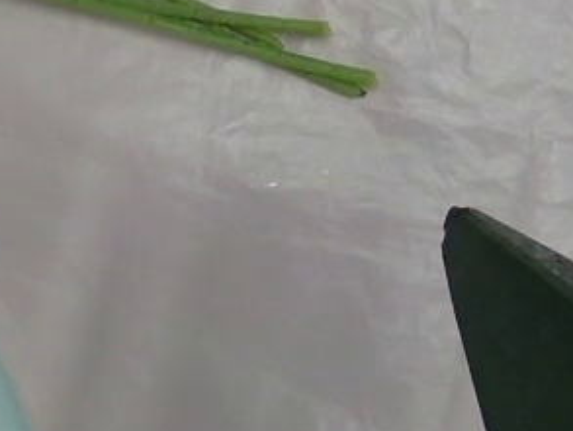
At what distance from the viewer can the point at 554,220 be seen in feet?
0.99

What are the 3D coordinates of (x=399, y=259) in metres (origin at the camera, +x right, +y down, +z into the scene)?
(0.044, 0.017, 0.308)

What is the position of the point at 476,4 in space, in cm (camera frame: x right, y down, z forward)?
(7.3, -8.1, 29.4)

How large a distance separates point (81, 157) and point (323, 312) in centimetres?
11.6

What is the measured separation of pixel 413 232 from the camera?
307 mm

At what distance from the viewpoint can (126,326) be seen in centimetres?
31.7

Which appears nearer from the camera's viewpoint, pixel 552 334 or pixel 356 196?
pixel 552 334

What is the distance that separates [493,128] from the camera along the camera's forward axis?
0.30 metres

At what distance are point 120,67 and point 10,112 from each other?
0.05 metres

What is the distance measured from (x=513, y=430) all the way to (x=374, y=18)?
20.7 cm

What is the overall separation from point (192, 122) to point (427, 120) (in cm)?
9.2

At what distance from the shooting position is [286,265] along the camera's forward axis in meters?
0.31

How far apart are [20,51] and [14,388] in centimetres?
14.2

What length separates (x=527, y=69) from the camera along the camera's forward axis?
0.30 meters

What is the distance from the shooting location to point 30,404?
1.068ft

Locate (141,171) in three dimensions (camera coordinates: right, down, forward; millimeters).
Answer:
(-59, -18, 308)

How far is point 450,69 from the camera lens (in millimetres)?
298

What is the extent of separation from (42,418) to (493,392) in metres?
0.25

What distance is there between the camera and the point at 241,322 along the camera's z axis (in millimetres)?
314
